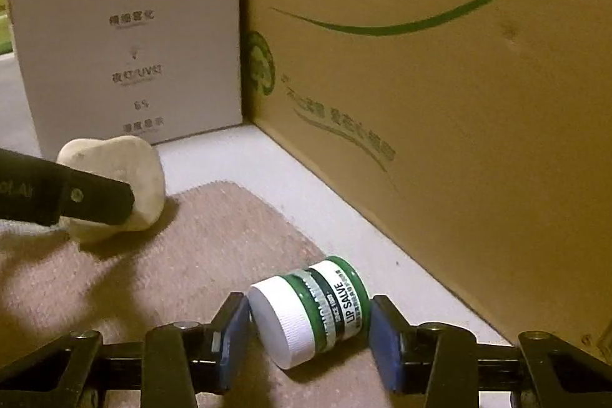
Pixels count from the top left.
i wonder if the green-and-white lip salve jar is wider than 3 inches
Answer yes or no.
no
I'd like the distance from the camera to the green-and-white lip salve jar. Use inches.
4.9 inches
